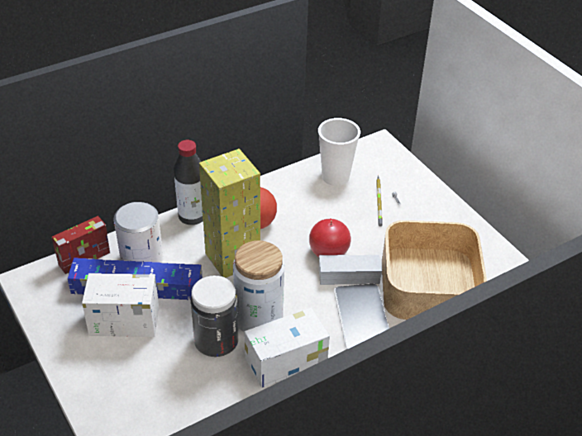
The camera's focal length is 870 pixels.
The can @ (138, 233) appears at a camera distance of 1.43 metres.
Along the camera's viewing axis, the phone @ (360, 312) is 1.45 metres out.
The box @ (229, 207) is at a depth of 1.40 metres.
The picture puts pixel (325, 227) at a depth of 1.51 metres.
Pixel (179, 198) is at a depth of 1.56 metres.
The distance separating pixel (121, 300) and the phone @ (360, 312) is roughly 0.39 metres.
Measured in 3D, the distance from the can @ (138, 233) to the box @ (229, 207) is 0.16 metres.
